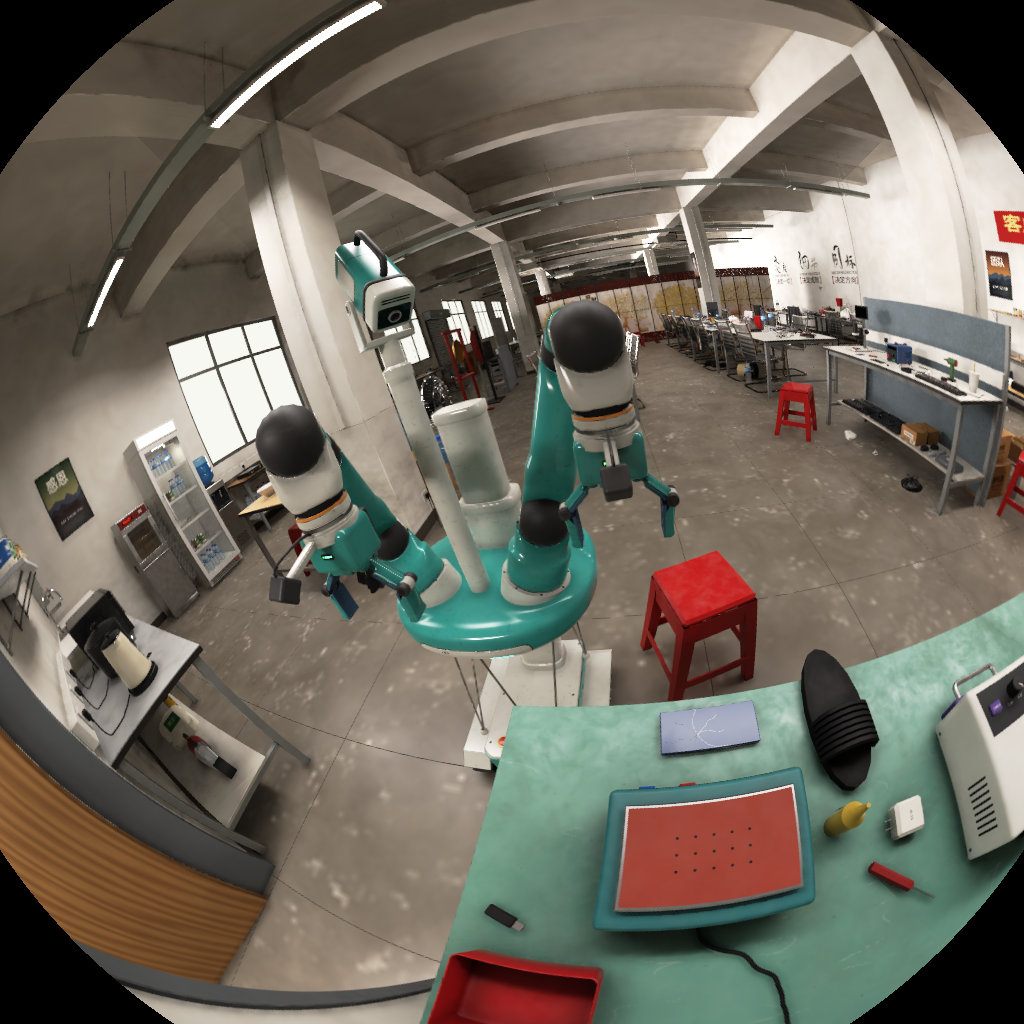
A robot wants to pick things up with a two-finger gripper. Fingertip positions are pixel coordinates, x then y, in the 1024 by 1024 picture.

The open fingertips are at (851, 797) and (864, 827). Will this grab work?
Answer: Yes

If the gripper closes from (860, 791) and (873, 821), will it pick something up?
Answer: No

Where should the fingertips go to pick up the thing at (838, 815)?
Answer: [[850, 797], [860, 829]]

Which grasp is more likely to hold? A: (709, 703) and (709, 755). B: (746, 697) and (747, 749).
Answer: A

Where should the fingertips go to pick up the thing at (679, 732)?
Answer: [[706, 703], [712, 754]]

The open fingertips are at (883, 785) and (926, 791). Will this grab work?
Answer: No

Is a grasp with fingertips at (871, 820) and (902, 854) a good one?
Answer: No

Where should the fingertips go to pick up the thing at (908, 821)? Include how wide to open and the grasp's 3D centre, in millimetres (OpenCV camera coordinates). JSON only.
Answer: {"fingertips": [[887, 802], [916, 837]], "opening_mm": 84, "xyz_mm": [505, 399, 148]}

